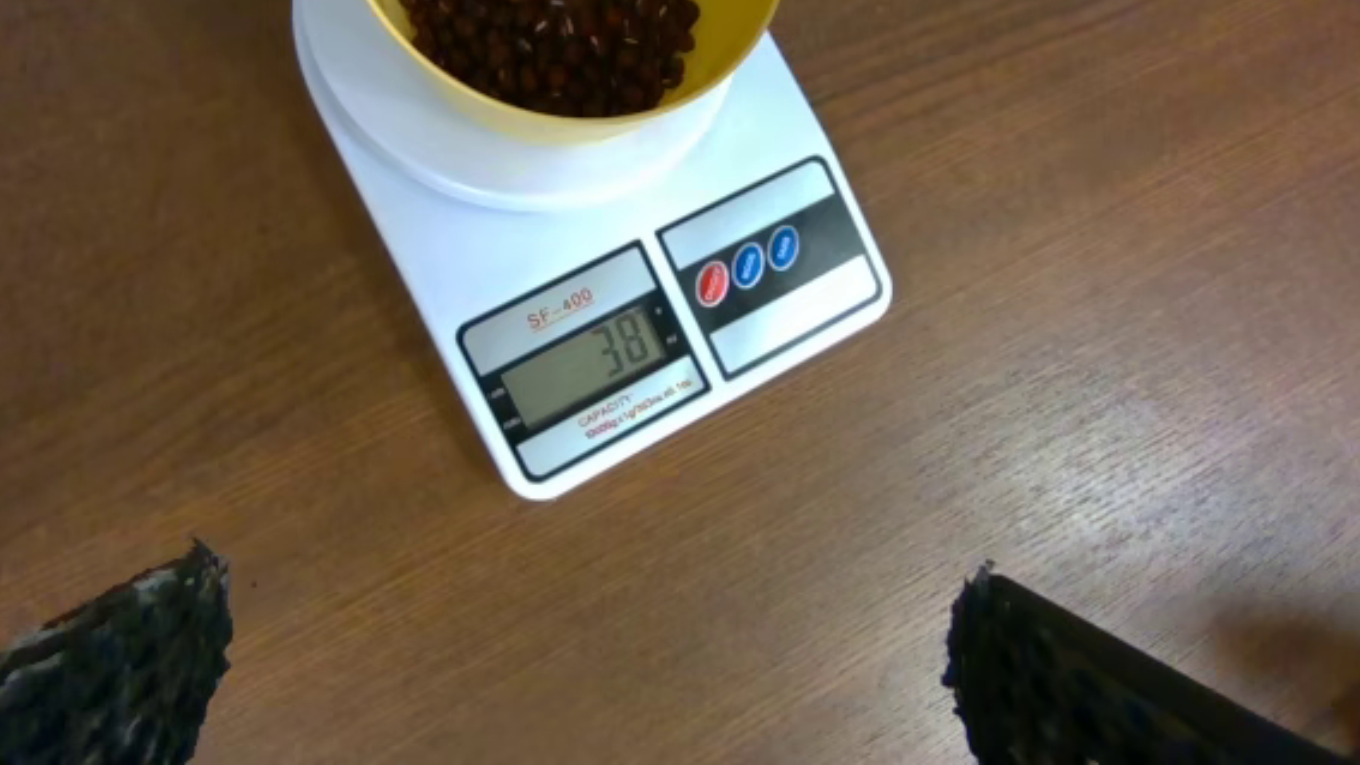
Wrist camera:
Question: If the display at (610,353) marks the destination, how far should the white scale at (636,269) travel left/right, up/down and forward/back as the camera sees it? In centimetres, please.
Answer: Left by 0.9cm, down by 2.8cm, back by 0.2cm.

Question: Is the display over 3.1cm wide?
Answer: No.

